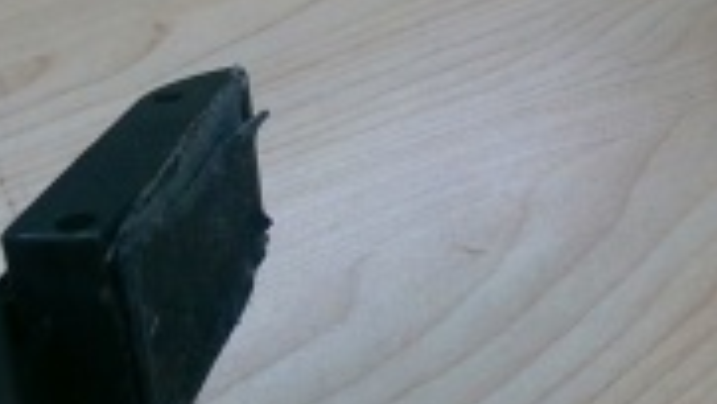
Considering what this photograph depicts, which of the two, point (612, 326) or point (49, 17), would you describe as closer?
point (612, 326)

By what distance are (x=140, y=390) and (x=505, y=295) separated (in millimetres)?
148

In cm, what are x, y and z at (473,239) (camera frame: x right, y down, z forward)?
(3.1, 1.0, 22.5)

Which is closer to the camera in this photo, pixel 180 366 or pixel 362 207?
pixel 180 366

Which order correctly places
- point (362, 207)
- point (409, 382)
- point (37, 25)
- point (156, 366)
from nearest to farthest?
point (156, 366) → point (409, 382) → point (362, 207) → point (37, 25)

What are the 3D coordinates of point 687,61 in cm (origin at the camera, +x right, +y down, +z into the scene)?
(10.6, -4.5, 26.3)

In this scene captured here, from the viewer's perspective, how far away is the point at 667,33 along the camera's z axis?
10.59 inches

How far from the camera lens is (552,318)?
0.700 feet

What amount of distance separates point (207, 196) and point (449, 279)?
0.133m

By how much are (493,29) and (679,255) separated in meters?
0.092

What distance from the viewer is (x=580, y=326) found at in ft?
0.696

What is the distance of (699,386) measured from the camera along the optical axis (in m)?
0.204

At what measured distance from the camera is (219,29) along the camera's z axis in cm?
26.1

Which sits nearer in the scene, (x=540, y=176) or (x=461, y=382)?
(x=461, y=382)

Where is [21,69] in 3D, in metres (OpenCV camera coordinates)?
(-0.091, -0.037, 0.250)

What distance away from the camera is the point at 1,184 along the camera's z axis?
9.03 inches

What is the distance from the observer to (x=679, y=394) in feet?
0.667

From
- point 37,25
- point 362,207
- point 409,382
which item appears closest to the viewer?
point 409,382

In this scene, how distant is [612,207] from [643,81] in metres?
0.051

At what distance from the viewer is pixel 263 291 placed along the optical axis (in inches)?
8.48

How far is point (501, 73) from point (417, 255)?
0.069m

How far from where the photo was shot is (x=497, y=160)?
0.239 m

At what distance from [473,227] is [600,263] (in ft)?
0.114
